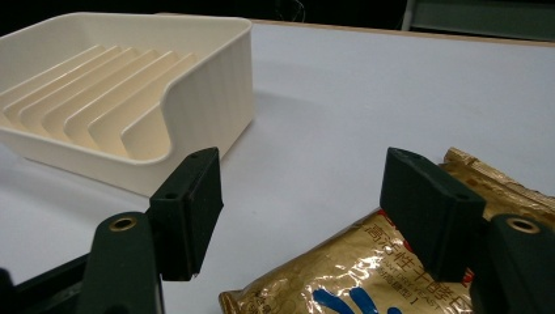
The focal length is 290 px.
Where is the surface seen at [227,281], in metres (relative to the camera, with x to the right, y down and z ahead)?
(-0.030, 0.074, 0.168)

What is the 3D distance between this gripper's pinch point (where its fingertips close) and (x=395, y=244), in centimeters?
7.5

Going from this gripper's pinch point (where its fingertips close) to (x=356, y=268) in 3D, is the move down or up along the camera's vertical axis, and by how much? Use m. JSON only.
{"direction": "down", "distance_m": 0.049}

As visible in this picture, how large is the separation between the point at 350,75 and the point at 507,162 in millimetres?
180

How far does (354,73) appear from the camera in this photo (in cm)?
33.5

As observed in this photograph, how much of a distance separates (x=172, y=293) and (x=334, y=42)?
374mm

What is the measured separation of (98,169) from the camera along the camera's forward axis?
0.663 feet

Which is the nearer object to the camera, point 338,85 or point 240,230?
point 240,230

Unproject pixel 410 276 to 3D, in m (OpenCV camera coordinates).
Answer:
(0.063, 0.057, 0.135)

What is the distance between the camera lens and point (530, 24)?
4.331 ft

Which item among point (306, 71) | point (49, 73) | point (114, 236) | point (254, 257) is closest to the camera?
point (114, 236)

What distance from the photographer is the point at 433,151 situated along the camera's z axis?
9.06 inches

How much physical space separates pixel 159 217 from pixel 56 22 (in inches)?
12.94

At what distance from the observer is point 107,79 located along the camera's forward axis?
0.247 m

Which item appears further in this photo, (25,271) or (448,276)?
(25,271)

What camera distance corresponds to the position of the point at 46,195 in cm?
23.5

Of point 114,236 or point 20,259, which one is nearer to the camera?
point 114,236

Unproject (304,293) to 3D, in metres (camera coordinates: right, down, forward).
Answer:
(0.013, 0.065, 0.134)

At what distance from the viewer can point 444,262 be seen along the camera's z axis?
0.230ft

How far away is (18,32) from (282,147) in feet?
0.874

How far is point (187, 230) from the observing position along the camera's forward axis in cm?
7.1

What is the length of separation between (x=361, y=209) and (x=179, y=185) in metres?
0.150

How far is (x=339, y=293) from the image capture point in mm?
132

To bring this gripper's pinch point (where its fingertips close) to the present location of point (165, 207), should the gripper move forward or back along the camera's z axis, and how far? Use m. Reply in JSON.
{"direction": "back", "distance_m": 0.044}

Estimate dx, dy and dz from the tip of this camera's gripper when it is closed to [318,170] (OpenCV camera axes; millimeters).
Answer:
(24, 5, 113)

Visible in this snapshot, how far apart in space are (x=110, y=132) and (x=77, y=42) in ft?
0.559

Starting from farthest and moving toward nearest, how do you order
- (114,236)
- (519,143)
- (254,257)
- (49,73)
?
(49,73)
(519,143)
(254,257)
(114,236)
